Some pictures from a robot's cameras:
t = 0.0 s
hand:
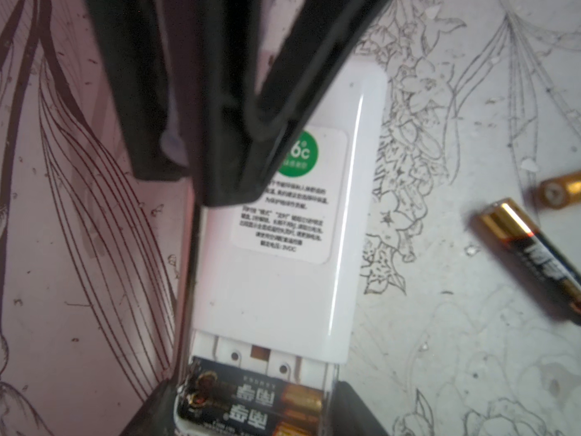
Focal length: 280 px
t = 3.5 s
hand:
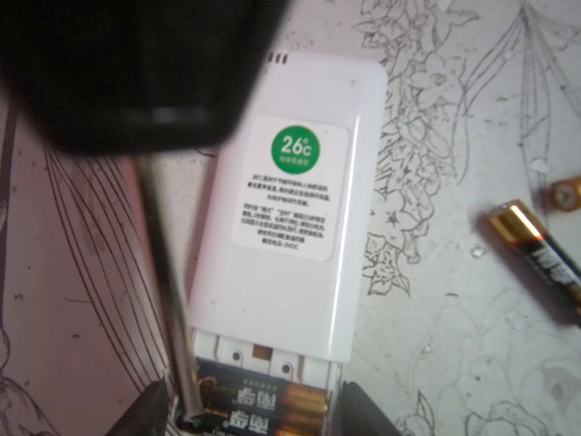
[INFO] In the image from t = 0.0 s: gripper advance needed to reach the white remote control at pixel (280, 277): 0.5 inches
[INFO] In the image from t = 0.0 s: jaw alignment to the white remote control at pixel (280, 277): Right: 0.4 inches, up: 1.5 inches
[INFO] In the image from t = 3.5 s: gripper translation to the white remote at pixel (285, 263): Right: 0.4 inches, up: 1.7 inches, forward: 0.5 inches
